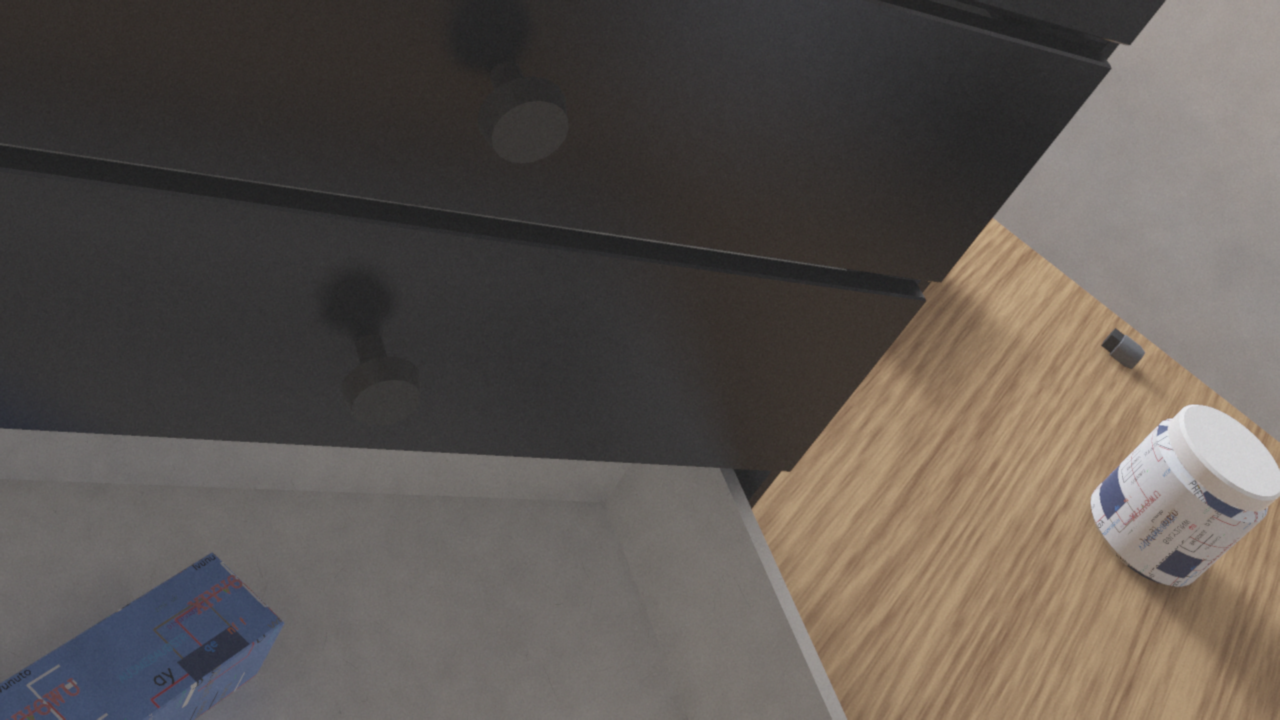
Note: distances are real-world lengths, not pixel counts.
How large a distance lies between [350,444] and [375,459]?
5.57 inches

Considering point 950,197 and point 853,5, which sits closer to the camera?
point 853,5

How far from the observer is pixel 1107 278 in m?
1.53

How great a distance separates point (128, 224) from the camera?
1.563ft

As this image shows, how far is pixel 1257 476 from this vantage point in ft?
3.25

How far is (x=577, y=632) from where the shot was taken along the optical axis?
0.75 metres

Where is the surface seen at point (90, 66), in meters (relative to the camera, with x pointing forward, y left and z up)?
(0.430, 0.152, 0.081)

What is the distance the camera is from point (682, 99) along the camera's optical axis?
51.2cm

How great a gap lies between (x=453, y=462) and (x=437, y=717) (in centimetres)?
13.1

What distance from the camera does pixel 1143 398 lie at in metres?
1.20

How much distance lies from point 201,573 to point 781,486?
0.39 m

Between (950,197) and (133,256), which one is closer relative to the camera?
(133,256)

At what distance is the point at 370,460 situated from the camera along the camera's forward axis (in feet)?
2.40

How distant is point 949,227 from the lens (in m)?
0.61

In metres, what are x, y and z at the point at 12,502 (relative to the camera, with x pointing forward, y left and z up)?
(0.653, 0.264, -0.060)

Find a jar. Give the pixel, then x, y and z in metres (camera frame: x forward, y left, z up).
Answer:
[1185, 495], at (0.981, -0.345, -0.086)

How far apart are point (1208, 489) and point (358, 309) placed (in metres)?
0.64

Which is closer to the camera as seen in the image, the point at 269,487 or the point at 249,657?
the point at 249,657
